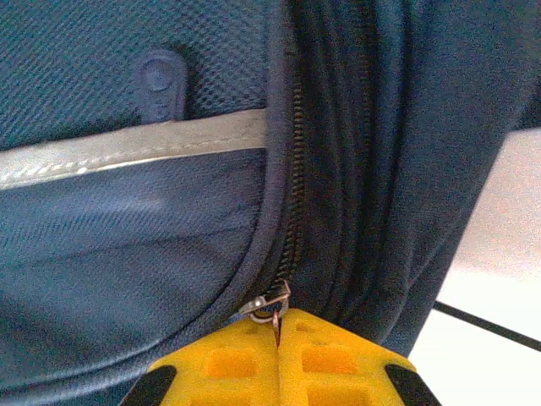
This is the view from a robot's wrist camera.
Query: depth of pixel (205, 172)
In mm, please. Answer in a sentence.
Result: The distance from the camera to pixel (205, 172) is 79 mm.
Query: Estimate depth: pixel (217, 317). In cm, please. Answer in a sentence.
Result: The depth of pixel (217, 317) is 8.1 cm.
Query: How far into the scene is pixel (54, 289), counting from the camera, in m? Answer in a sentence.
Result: From the viewpoint of this photo, pixel (54, 289) is 0.086 m away.
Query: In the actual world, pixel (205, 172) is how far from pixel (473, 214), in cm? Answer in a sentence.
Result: The distance of pixel (205, 172) from pixel (473, 214) is about 11.1 cm.
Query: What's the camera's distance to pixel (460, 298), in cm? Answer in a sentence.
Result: The depth of pixel (460, 298) is 13.6 cm.
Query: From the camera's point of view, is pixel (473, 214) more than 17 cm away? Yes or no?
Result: No.
